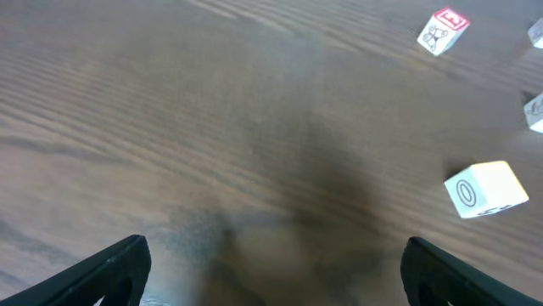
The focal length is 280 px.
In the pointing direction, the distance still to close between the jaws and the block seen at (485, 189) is 3.2 inches.
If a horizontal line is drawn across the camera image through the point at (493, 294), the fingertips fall above it.
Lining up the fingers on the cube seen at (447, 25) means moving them 6.8 inches right and 2.7 inches up.
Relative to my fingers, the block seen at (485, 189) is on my right.
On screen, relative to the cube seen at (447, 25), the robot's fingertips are lower.
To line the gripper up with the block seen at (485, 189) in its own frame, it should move 5.6 inches right and 1.2 inches down.
